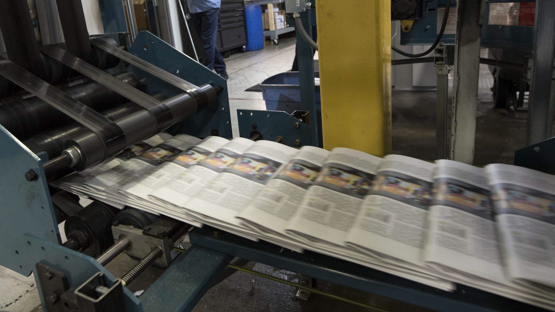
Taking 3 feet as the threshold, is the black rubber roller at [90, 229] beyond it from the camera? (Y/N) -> Y
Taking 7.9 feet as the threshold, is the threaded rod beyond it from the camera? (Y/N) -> N
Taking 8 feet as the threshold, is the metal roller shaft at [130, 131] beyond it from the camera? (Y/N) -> N
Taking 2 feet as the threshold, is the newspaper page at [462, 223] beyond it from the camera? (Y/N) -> Y
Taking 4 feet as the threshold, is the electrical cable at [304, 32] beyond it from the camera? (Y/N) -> Y
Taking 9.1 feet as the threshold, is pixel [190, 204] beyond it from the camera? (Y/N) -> N
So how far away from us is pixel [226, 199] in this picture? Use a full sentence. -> By my estimate, pixel [226, 199] is 5.1 feet from the camera.
